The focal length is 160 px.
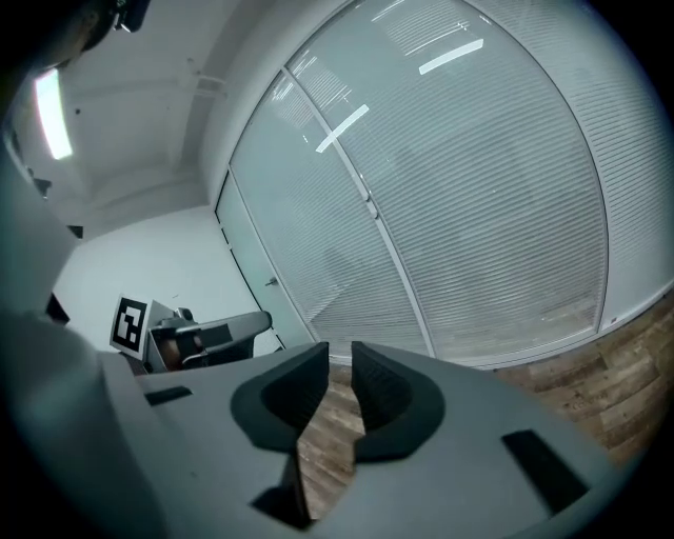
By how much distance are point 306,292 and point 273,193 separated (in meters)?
0.905

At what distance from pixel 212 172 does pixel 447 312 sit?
10.112 ft

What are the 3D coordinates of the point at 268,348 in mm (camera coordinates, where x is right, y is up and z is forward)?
(-1098, -1291, 2228)

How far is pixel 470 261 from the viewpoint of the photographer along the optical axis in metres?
0.630

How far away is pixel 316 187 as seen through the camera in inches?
37.85

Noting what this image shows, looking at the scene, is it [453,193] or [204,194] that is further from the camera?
[204,194]

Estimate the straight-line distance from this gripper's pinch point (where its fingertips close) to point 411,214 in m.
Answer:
0.791

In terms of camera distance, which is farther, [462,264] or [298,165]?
[298,165]

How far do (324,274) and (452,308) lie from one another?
87.1cm

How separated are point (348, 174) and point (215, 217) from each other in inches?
95.06

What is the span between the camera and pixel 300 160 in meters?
0.947

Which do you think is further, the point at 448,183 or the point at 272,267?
the point at 272,267

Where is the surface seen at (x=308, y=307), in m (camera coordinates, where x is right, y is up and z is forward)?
(-0.288, -0.396, 1.500)

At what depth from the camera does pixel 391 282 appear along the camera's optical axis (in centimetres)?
91.2

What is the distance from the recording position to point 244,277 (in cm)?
220.3

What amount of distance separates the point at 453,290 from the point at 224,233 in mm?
2817

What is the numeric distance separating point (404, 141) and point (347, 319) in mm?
1222

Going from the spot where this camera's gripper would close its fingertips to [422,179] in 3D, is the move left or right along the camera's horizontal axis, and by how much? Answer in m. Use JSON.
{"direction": "right", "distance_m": 0.402}

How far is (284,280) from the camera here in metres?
1.554

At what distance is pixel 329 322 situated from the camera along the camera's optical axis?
139.2 cm

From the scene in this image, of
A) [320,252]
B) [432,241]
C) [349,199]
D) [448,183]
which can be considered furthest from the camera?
[320,252]

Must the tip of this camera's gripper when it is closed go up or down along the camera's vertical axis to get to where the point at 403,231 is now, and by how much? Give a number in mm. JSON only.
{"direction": "up", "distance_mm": 240}

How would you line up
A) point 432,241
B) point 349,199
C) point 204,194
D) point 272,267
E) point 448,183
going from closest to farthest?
point 448,183 < point 432,241 < point 349,199 < point 272,267 < point 204,194

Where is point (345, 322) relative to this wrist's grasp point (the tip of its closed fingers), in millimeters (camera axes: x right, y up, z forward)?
(74, -403, 1155)

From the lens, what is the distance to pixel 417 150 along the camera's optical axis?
0.592 metres

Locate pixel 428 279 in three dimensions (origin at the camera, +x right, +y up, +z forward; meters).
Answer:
(0.483, -0.066, 0.783)

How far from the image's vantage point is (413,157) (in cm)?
61.7
